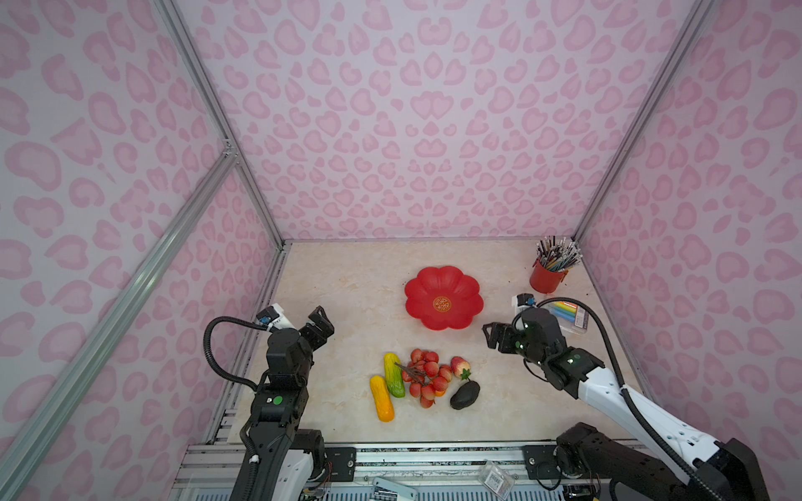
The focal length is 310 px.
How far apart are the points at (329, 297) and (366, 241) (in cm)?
28.9
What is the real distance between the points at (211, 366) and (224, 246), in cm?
55.6
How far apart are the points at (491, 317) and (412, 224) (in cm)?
46.5
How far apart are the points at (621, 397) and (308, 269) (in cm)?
99.6
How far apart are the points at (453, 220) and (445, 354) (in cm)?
52.3
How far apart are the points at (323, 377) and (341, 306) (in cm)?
23.9
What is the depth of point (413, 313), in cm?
98.3
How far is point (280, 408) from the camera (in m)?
0.54
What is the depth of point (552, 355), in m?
0.62
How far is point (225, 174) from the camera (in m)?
0.88
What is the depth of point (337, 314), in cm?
103.0
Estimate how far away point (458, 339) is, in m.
0.96
